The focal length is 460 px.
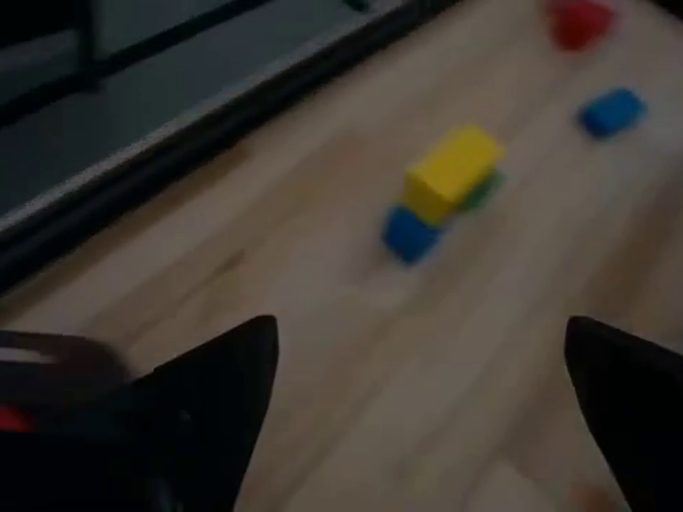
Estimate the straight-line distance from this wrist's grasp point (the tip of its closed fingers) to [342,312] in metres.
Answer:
0.167

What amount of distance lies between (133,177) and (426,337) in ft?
0.644

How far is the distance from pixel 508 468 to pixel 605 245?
0.593ft

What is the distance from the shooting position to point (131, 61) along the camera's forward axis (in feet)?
4.898

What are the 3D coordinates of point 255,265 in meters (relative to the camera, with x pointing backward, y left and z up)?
(-0.281, 0.051, -0.006)

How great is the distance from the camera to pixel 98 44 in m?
1.513

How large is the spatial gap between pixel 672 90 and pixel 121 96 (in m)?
1.426

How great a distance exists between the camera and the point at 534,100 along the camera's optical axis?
38.8 cm

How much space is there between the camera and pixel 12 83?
4.577 feet

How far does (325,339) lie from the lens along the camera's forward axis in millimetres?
264

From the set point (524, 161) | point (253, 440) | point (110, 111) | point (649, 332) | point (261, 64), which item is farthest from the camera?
point (261, 64)

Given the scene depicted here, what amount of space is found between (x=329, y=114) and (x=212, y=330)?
0.599 feet

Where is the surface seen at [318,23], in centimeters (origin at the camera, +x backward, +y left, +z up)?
(-169.8, 8.2, 84.9)

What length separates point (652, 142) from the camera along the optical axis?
382 mm

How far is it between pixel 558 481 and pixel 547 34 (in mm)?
404

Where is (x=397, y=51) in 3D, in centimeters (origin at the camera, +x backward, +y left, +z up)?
(-39.4, -4.9, 17.5)

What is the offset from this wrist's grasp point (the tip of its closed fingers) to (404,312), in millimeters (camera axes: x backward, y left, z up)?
(-170, -18, -14)

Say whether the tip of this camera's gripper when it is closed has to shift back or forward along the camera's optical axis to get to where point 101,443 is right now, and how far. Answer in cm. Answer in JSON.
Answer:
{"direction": "back", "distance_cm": 5.4}

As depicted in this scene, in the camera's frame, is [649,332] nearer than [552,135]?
Yes

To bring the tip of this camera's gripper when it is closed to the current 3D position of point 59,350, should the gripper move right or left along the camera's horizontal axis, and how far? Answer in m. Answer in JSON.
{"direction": "left", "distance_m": 0.122}

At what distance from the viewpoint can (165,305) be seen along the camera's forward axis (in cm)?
26.2

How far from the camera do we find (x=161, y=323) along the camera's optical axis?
0.257 metres

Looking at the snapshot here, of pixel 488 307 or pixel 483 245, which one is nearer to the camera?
pixel 488 307

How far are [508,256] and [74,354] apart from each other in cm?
25.1

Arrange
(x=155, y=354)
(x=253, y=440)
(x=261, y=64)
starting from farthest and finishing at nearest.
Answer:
(x=261, y=64)
(x=155, y=354)
(x=253, y=440)

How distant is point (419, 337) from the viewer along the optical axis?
0.888 ft

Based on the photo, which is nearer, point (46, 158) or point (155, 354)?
point (155, 354)
